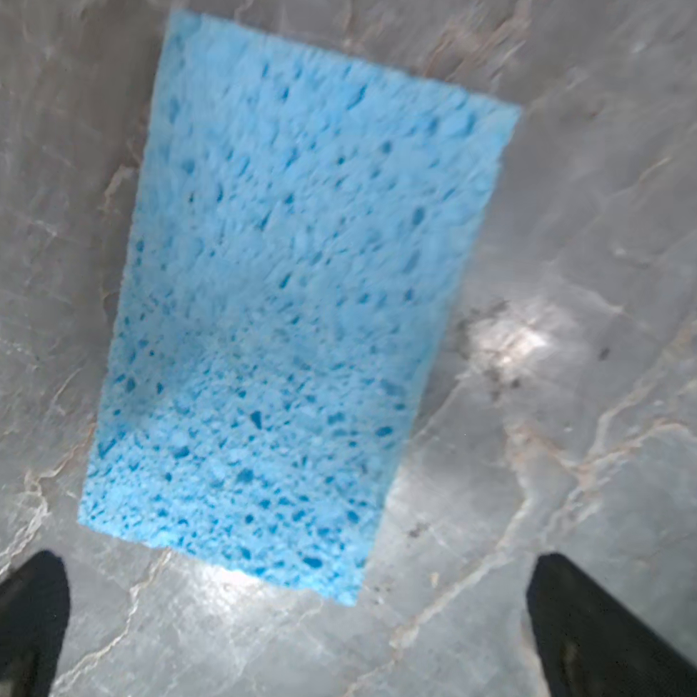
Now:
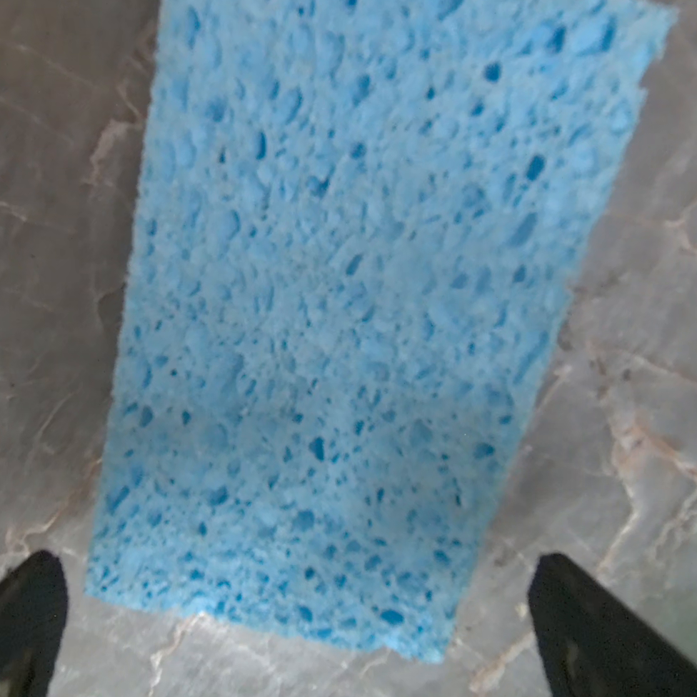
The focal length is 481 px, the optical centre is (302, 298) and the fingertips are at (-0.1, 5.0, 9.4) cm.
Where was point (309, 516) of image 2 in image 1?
[249, 473]
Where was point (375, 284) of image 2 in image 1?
[300, 296]
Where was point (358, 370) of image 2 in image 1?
[287, 361]
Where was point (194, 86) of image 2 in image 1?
[173, 148]
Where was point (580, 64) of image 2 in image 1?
[450, 144]
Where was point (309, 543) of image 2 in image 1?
[249, 495]
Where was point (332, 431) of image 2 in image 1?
[268, 407]
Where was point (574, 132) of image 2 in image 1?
[446, 192]
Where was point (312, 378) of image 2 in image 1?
[253, 365]
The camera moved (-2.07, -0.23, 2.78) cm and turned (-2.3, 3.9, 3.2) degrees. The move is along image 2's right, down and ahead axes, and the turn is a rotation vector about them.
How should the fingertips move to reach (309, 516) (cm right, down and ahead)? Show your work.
Match in image 1: (249, 473)
Lens distortion: small
With the camera's turn undone = (249, 473) rotated by (2.3, -3.9, -3.2) degrees = (226, 456)
Disparity in x = 226 - 309 = -83 px
Pixels from centre = 226 - 302 = -76 px
Depth = (focal length × move right - pixels from centre × move ahead) / disparity = (481 × (-2.07) - (-76) × 2.78) / (-83) = (-995.67 - (-211.28)) / (-83) = -784.39 / (-83) = 9.5 cm
Right of the camera ≈ 0.1 cm
Down from the camera ≈ 4.0 cm
Offset = (right, down, depth) - fingertips = (0.1, 4.0, 9.5) - (-0.1, 5.0, 9.4) = (0.2, -1.0, 0.1) cm
Between the fingers? yes
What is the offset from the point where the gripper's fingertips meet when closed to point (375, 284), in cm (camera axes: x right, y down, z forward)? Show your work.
Match in image 1: (300, 296)
Lens distortion: small
With the camera's turn undone = (300, 296) rotated by (2.3, -3.9, -3.2) degrees = (267, 278)
Disparity in x = 267 - 375 = -108 px
Pixels from centre = 267 - 302 = -35 px
Depth = (focal length × move right - pixels from centre × move ahead) / disparity = (481 × (-2.07) - (-35) × 2.78) / (-108) = (-995.67 - (-97.3)) / (-108) = -898.37 / (-108) = 8.3 cm
Right of the camera = (x - centre x) × depth / focal length = (375 - 302) × 8.3 / 481 = 1.3 cm
Down from the camera = (y - centre y) × depth / focal length = (284 - 298) × 8.3 / 481 = -0.2 cm
Offset = (right, down, depth) - fingertips = (1.3, -0.2, 8.3) - (-0.1, 5.0, 9.4) = (1.4, -5.2, -1.1) cm
Between the fingers? no
